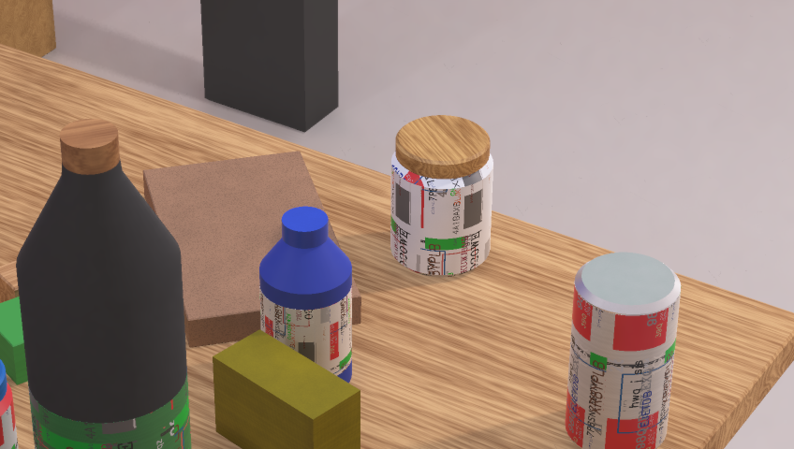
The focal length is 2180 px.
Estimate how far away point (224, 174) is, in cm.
163.4
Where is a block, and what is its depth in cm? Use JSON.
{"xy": [282, 398], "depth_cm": 134.6}
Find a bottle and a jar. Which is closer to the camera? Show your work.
Bottle: at (102, 309), depth ≈ 113.3 cm
Jar: at (441, 195), depth ≈ 152.0 cm
Comparison: 113.3 < 152.0
Closer to the camera: bottle
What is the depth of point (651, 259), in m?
1.370
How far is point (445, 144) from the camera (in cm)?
152.8
